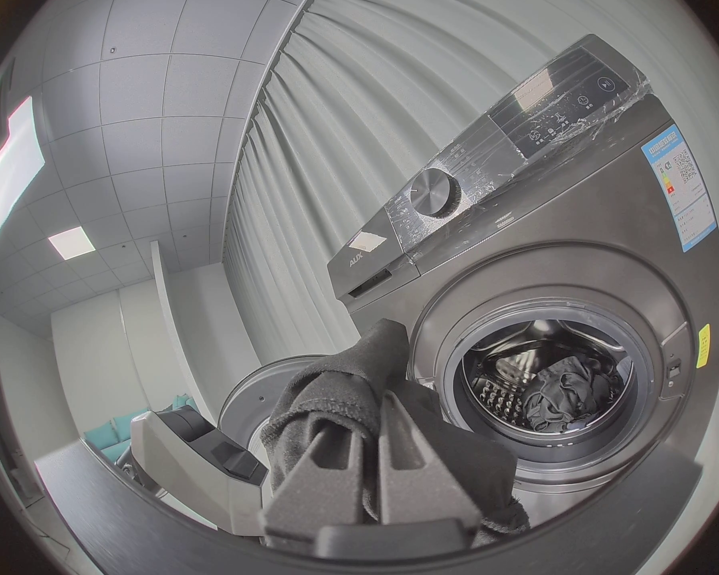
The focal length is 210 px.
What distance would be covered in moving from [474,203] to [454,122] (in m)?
0.641

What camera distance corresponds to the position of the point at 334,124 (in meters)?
0.957

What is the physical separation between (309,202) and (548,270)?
1.355 m

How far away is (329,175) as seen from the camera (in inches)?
43.92

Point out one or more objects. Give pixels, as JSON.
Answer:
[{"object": "garment", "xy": [334, 396]}]

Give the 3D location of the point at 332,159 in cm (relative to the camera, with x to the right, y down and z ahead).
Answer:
(-15.6, -72.7, 106.2)

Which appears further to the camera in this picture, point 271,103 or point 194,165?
point 194,165

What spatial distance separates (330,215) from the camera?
117.3 centimetres

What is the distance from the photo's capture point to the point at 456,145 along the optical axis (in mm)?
204

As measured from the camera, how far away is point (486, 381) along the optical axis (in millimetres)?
528

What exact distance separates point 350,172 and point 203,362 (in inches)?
150.17

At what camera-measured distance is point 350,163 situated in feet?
3.308

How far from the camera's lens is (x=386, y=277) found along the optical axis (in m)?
0.351

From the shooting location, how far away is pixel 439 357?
32.7cm

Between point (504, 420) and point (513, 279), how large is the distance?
338mm

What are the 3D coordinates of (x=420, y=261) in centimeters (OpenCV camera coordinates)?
(8.6, -3.6, 28.8)

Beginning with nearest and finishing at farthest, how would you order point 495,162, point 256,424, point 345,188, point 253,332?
point 495,162 → point 256,424 → point 345,188 → point 253,332

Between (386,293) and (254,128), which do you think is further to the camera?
(254,128)
